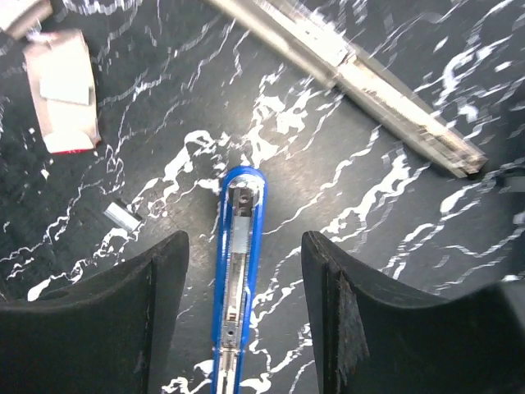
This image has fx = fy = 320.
The distance from the camera to the spot at pixel (483, 186) is 286 mm.
Relative to the camera, the blue stapler at (238, 271) sits at a depth of 248 mm.
The camera is separated from the spot at pixel (348, 260) by 104 mm.
From the lens, the spot at pixel (224, 277) is about 264 mm away.
Between the spot at pixel (407, 144) and the spot at pixel (35, 65), the greater distance from the camera belongs to the spot at pixel (407, 144).
